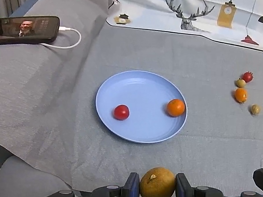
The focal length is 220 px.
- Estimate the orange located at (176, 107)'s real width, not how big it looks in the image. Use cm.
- 4.1 cm
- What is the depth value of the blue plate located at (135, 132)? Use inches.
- 16.8 in
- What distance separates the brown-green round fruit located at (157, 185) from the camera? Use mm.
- 129 mm
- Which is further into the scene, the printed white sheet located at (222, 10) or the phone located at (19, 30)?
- The printed white sheet
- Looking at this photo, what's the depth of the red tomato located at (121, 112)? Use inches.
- 16.6 in
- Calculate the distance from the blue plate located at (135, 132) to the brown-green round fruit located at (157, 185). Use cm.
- 30.0 cm
